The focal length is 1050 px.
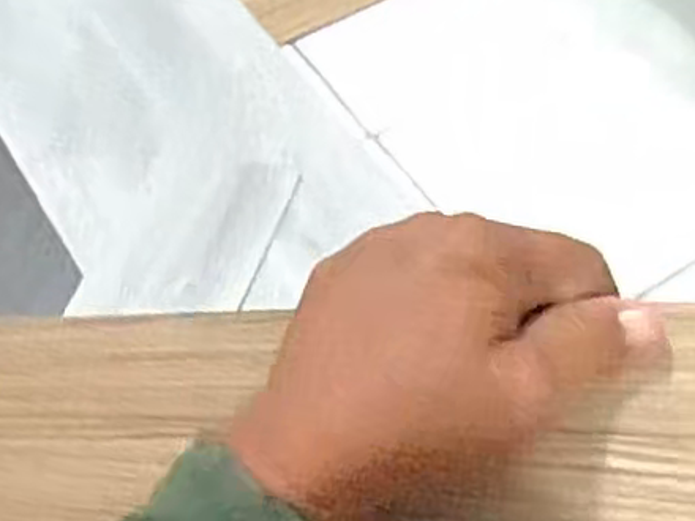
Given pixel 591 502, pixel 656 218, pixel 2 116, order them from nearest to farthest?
pixel 591 502
pixel 656 218
pixel 2 116

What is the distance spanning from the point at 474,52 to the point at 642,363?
0.873 meters

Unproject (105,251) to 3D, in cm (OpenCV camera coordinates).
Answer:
(-22.6, -0.9, 99.5)

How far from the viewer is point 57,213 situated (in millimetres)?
1022

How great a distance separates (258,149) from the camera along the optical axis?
106.8 centimetres

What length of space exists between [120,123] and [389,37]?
1.005ft

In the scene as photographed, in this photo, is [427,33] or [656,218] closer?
[656,218]

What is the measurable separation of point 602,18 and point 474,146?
203 millimetres

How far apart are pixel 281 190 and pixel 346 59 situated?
0.188m

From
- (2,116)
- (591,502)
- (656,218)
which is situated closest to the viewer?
(591,502)

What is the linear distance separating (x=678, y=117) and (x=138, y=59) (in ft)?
1.875

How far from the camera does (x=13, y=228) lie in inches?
40.20

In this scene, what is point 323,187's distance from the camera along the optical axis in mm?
1049

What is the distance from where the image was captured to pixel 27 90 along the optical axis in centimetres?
112.3

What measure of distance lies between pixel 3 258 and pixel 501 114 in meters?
0.512

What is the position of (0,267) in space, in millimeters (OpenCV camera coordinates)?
(-324, 6, 1002)

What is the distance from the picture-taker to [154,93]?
3.628 ft

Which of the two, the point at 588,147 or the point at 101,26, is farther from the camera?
the point at 101,26

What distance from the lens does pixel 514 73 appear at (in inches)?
43.77

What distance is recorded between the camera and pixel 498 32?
44.98 inches

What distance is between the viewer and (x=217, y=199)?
103.2 cm

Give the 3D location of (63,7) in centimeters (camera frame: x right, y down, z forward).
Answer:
(-31.9, -28.6, 118.9)
